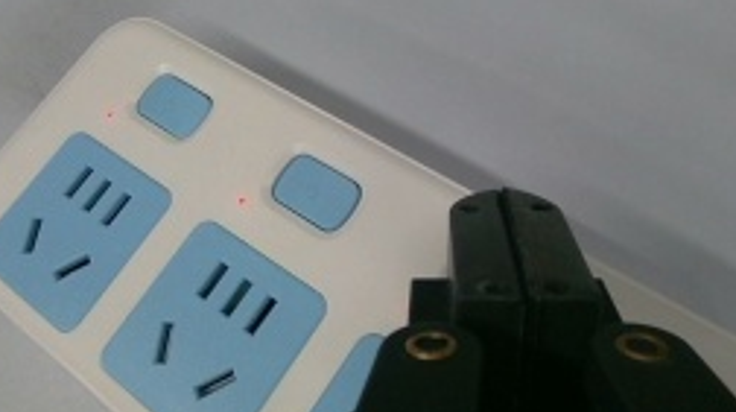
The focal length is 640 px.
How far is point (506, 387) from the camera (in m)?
0.077
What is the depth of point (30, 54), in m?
0.191
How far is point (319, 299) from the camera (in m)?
0.116
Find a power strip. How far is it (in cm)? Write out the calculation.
Location: (191, 229)
Opposite edges: (93, 390), (298, 99)
Span in pixels = √((298 − 93)² + (390 − 99)²) = 356 px
True span ≈ 6.9 cm
Distance = focal length × true span / span in pixels = 640 × 6.9 / 356 = 12.4 cm
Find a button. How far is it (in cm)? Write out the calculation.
Location: (316, 191)
Opposite edges: (302, 217), (332, 167)
Span in pixels = √((332 − 302)² + (217 − 167)²) = 58 px
True span ≈ 1.1 cm
Distance = focal length × true span / span in pixels = 640 × 1.1 / 58 = 12.1 cm
